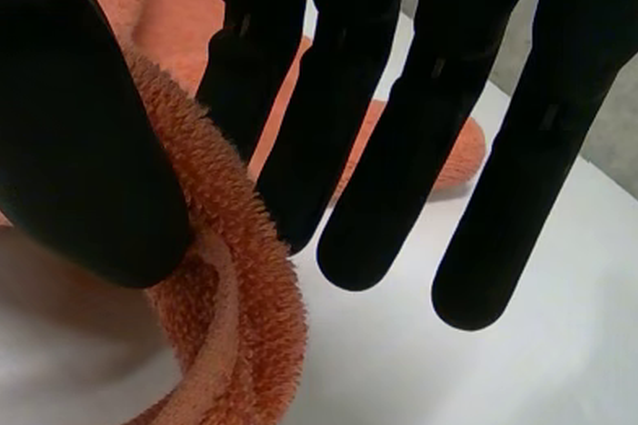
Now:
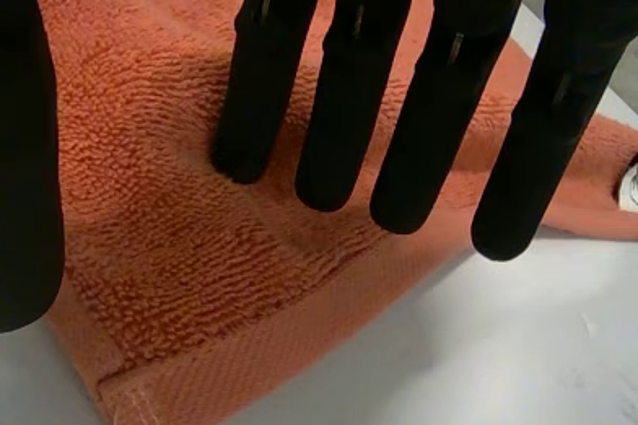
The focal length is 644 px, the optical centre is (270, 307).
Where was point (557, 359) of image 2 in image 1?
out of view
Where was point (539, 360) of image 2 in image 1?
out of view
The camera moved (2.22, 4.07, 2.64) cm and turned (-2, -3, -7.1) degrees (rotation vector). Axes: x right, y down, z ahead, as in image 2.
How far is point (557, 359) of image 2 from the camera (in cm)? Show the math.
In image 1: out of view, so can't triangulate
Depth by eye: about 20.3 cm
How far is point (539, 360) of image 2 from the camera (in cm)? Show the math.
In image 1: out of view, so can't triangulate
Depth by eye: about 19.6 cm
